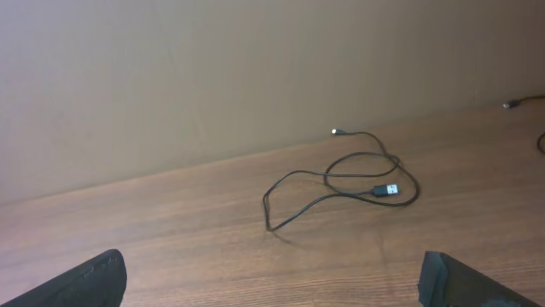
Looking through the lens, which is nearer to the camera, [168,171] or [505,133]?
[505,133]

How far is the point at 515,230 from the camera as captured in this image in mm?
310

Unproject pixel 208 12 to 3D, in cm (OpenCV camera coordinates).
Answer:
(-11.3, -24.8, 55.0)

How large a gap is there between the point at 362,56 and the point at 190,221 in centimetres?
41.4

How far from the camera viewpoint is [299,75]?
0.590 meters

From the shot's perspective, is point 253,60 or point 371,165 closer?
point 371,165

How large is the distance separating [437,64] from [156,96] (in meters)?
0.541

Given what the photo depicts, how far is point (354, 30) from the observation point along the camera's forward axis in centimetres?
54.7

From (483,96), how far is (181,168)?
0.630 m

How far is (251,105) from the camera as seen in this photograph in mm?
622

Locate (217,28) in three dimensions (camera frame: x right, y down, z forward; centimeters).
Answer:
(-9.9, -22.5, 56.0)

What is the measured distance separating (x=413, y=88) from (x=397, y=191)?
0.267m

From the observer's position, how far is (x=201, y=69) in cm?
59.6

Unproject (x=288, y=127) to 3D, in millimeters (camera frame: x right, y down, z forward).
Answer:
(33, -53, 639)

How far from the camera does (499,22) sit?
526 mm

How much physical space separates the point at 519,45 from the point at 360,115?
11.74 inches

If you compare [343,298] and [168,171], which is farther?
[168,171]

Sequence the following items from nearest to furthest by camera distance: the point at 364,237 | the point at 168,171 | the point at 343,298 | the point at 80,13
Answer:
the point at 343,298, the point at 364,237, the point at 80,13, the point at 168,171

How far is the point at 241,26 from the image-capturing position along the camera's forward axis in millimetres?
557

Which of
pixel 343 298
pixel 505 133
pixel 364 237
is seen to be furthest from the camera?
pixel 505 133

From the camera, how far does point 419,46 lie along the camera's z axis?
0.552 meters

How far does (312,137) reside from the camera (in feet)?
2.115

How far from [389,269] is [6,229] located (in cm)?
72.3
